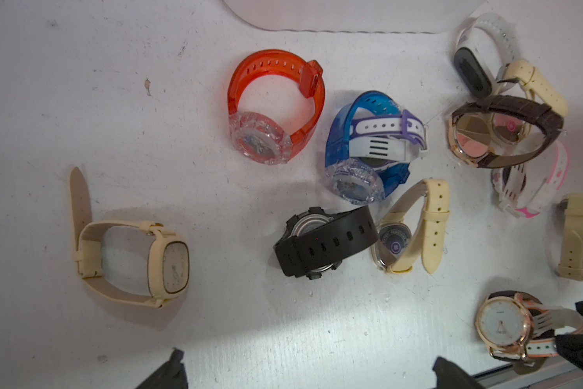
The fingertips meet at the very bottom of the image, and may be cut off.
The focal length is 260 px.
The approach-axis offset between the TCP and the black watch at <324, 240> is 60 mm.
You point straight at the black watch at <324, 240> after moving 10 mm right and 19 mm up.
